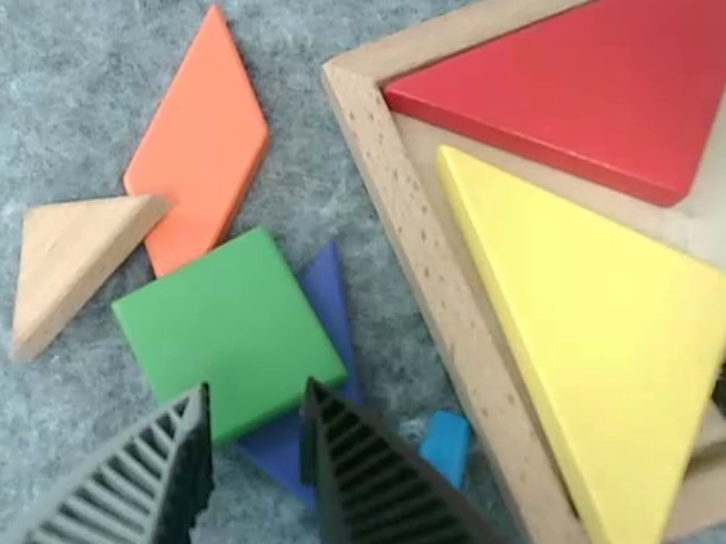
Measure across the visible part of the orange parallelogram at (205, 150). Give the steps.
Real span ≈ 2.7 cm
Edge pixels: (152, 123), (254, 175)
Span in the image = sqrt((254 - 152)^2 + (175 - 123)^2) = 114 px
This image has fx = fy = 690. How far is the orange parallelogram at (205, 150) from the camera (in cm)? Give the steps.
Distance from the camera = focal length * real span / span in the image = 690 * 2.7 / 114 = 16.3 cm
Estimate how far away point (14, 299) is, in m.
0.16
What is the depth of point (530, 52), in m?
0.16
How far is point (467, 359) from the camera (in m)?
0.14
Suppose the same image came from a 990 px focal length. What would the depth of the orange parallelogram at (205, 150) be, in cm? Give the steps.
Distance from the camera = focal length * real span / span in the image = 990 * 2.7 / 114 = 23.4 cm
